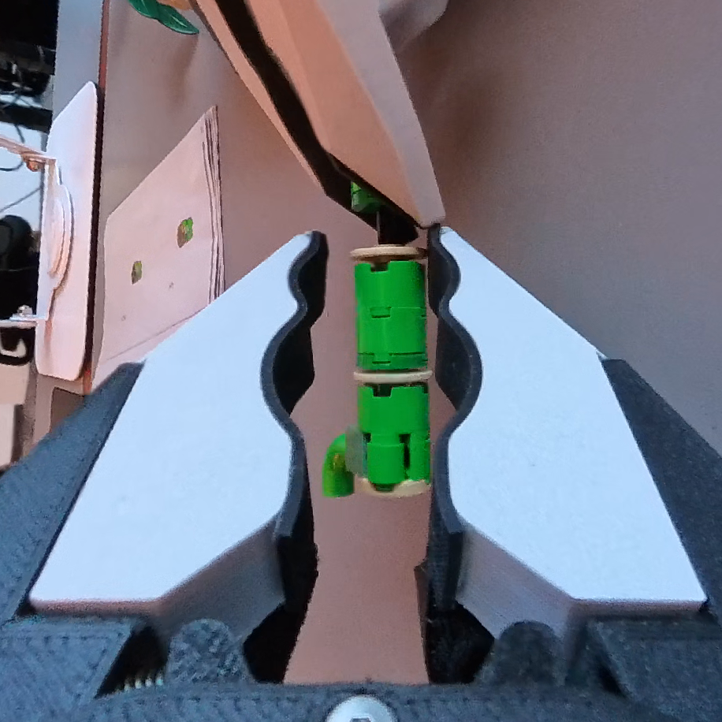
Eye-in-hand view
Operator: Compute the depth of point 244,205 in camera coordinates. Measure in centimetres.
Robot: It's roughly 27.0 cm from the lens.
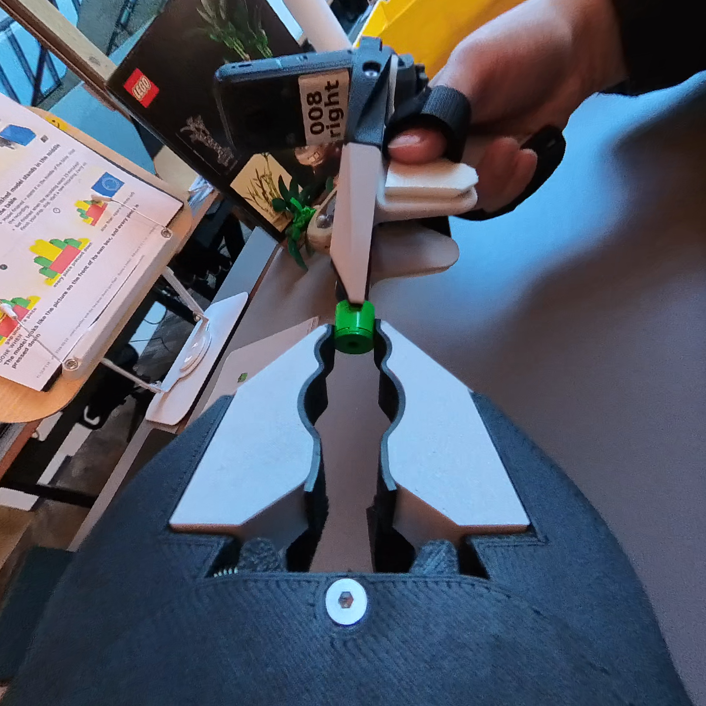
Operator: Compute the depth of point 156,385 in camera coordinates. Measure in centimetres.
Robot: It's roughly 54.2 cm from the lens.
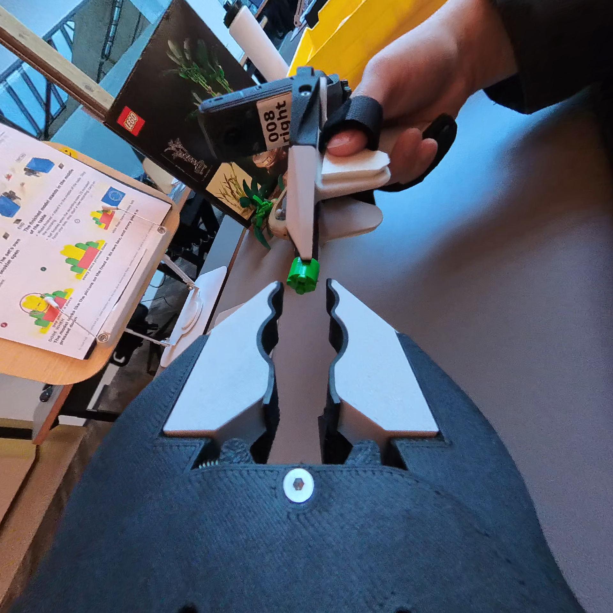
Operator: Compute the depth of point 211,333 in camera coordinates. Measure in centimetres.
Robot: It's roughly 9.6 cm from the lens.
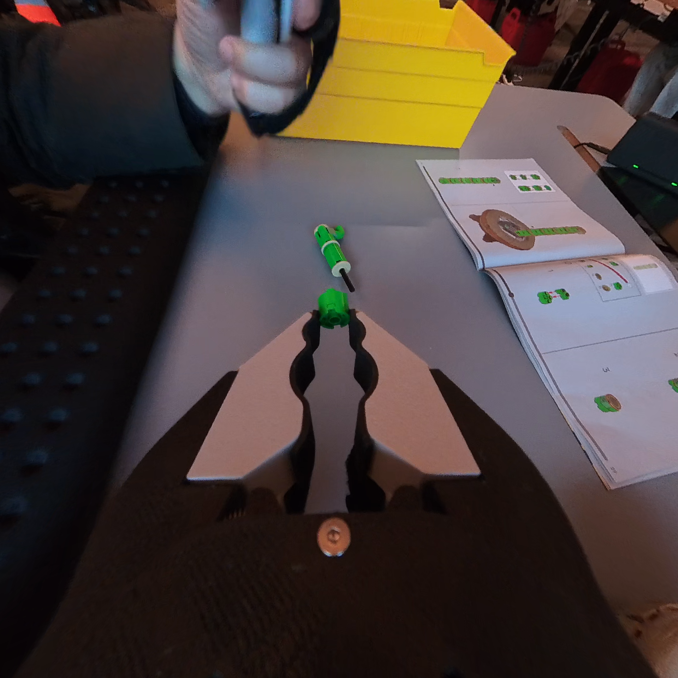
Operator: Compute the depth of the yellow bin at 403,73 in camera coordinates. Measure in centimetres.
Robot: It's roughly 31.5 cm from the lens.
